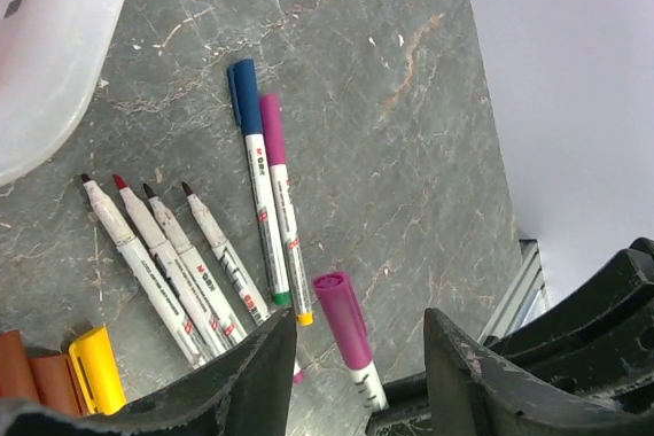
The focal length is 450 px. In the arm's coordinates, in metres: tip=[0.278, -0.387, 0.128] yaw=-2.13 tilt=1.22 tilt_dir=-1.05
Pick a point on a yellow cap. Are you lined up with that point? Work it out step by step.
Yellow cap: pixel (91, 352)
Spot straight below the gripper: (345, 315)
Error right in the picture ~ -0.040 m
Error up in the picture ~ -0.016 m
Picture right, in the arm's axes = (cos(yaw), sin(yaw)) = (cos(-2.13), sin(-2.13)) = (-0.531, -0.848)
Picture up, in the arm's axes = (-sin(yaw), cos(yaw)) = (0.848, -0.531)
Move = error right * picture right + error up * picture up = -0.040 * (-0.531, -0.848) + (-0.016) * (0.848, -0.531) = (0.008, 0.042) m
New position = tip + move = (0.278, -0.387) + (0.008, 0.042) = (0.286, -0.345) m
Length of the move = sqrt(0.008**2 + 0.042**2) = 0.043 m
Lined up (within 0.02 m)? 0.043 >= 0.02, so no
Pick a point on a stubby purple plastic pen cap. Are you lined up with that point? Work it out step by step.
Stubby purple plastic pen cap: pixel (333, 287)
Spot straight below the gripper: (345, 315)
Error right in the picture ~ -0.007 m
Error up in the picture ~ 0.010 m
Picture right, in the arm's axes = (cos(yaw), sin(yaw)) = (cos(-2.13), sin(-2.13)) = (-0.531, -0.848)
Picture up, in the arm's axes = (-sin(yaw), cos(yaw)) = (0.848, -0.531)
Move = error right * picture right + error up * picture up = -0.007 * (-0.531, -0.848) + 0.010 * (0.848, -0.531) = (0.012, 0.001) m
New position = tip + move = (0.278, -0.387) + (0.012, 0.001) = (0.290, -0.386) m
Length of the move = sqrt(0.012**2 + 0.001**2) = 0.012 m
Lined up (within 0.02 m)? 0.012 < 0.02, so yes
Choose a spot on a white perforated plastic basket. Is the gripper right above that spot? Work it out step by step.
White perforated plastic basket: pixel (51, 28)
Spot straight below the gripper: (345, 315)
Error right in the picture ~ -0.088 m
Error up in the picture ~ 0.062 m
Picture right, in the arm's axes = (cos(yaw), sin(yaw)) = (cos(-2.13), sin(-2.13)) = (-0.531, -0.848)
Picture up, in the arm's axes = (-sin(yaw), cos(yaw)) = (0.848, -0.531)
Move = error right * picture right + error up * picture up = -0.088 * (-0.531, -0.848) + 0.062 * (0.848, -0.531) = (0.099, 0.042) m
New position = tip + move = (0.278, -0.387) + (0.099, 0.042) = (0.377, -0.345) m
Length of the move = sqrt(0.099**2 + 0.042**2) = 0.108 m
Lined up (within 0.02 m)? 0.108 >= 0.02, so no
